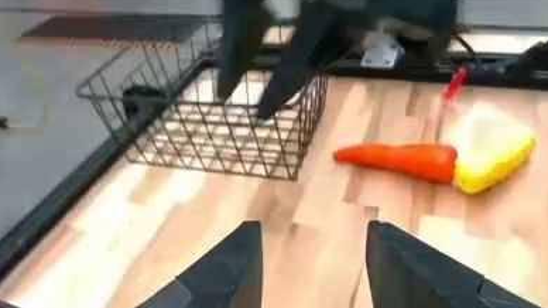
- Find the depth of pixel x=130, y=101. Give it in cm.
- 70.8 centimeters
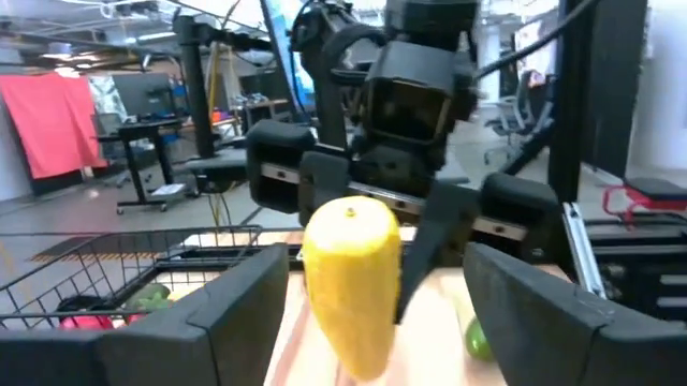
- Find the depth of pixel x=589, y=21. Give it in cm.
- 45.7 centimeters
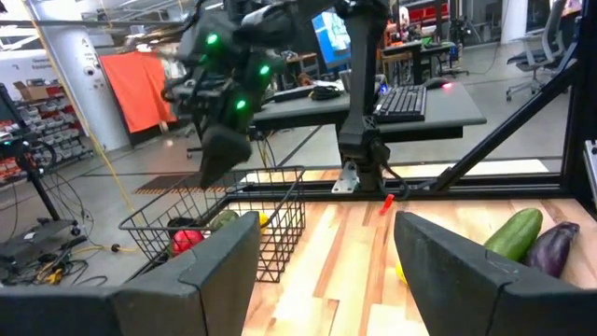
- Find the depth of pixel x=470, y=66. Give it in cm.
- 449.0 centimeters
